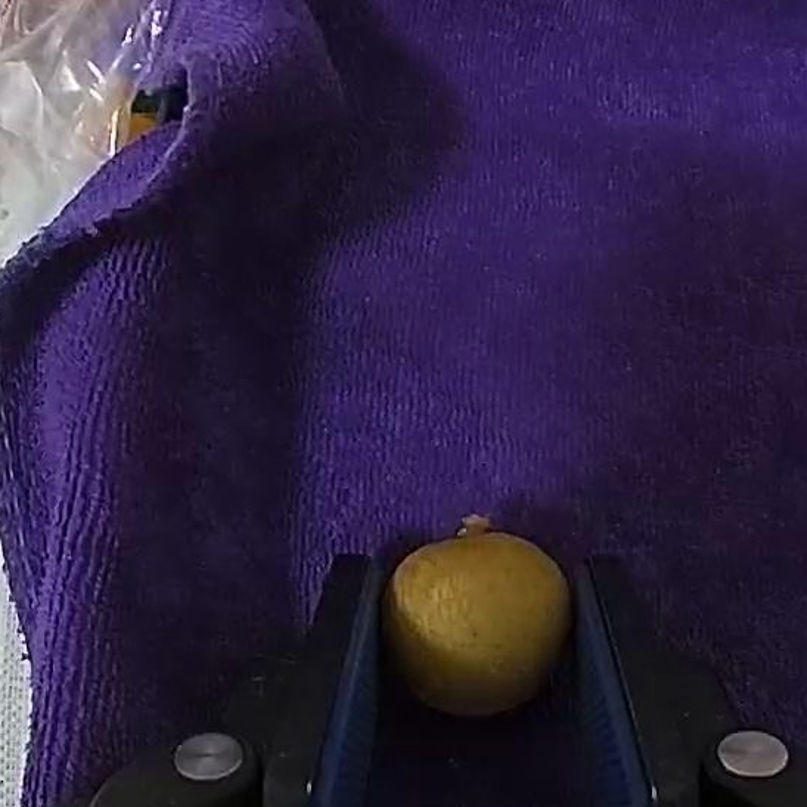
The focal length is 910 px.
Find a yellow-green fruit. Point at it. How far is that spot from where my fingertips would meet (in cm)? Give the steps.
Where the fingertips would meet: pixel (475, 588), depth ≈ 13.1 cm
Yellow-green fruit: pixel (480, 621), depth ≈ 11.0 cm
Forward = object depth − fingertip depth = 11.0 − 13.1 = -2.1 cm
Right of the fingertips ≈ 0.1 cm
Down from the fingertips ≈ -0.1 cm
Distance = √(forward² + right² + down²) = √((-2.1)² + 0.1² + (-0.1)²) = 2.1 cm
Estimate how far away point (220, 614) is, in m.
0.114
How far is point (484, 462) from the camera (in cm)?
14.0
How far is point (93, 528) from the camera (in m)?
0.101
